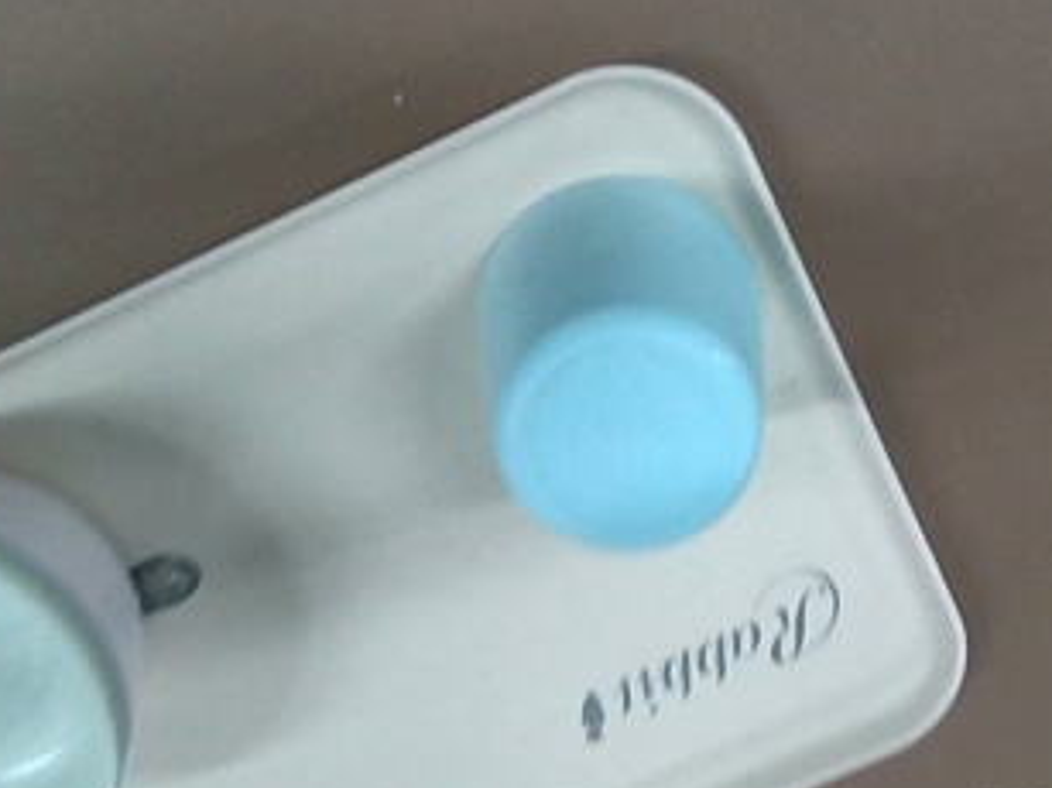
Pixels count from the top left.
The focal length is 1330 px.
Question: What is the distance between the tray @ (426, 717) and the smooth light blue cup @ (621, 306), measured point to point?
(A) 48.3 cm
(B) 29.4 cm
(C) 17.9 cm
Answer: C

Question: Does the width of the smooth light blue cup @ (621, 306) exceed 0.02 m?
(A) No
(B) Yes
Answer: B

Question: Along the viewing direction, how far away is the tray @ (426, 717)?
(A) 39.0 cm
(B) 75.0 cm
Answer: A

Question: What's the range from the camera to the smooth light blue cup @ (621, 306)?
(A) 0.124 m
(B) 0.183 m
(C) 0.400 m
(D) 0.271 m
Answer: D

